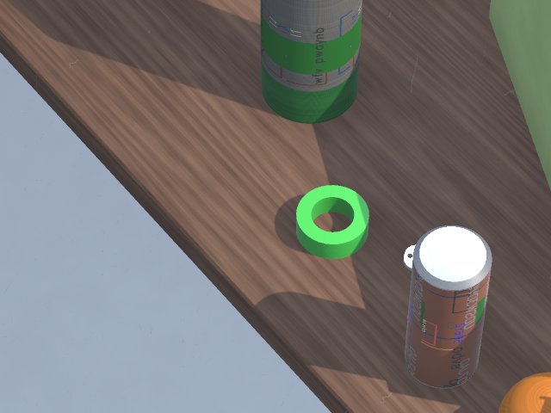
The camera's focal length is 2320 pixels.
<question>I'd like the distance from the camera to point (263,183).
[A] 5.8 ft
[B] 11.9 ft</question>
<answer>[A]</answer>
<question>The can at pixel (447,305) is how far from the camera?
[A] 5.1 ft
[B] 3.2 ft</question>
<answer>[A]</answer>
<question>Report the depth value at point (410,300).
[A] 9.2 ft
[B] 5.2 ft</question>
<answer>[B]</answer>
